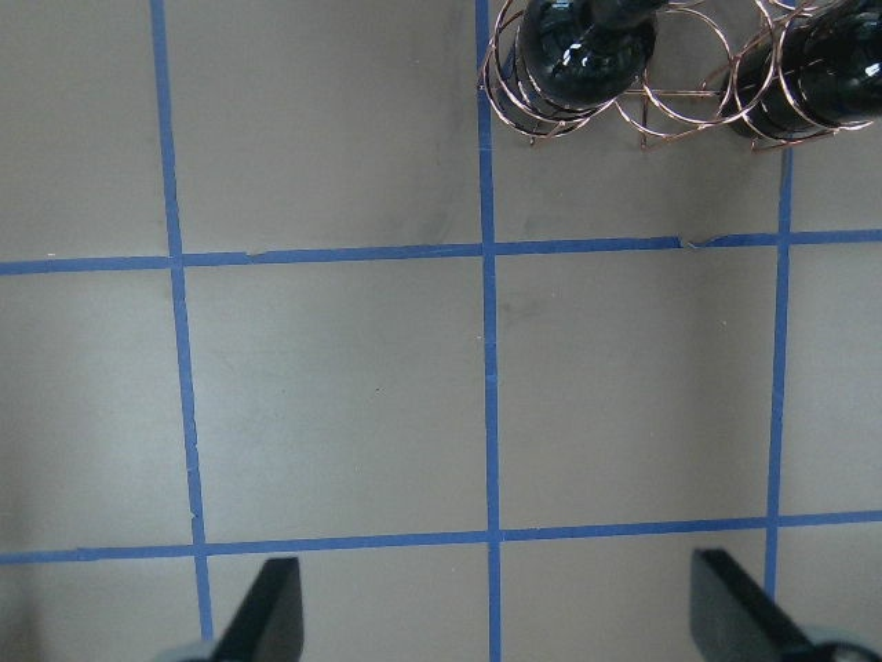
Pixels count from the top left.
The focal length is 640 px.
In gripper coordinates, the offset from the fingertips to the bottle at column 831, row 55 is 8in right, 8in up and 8in forward.
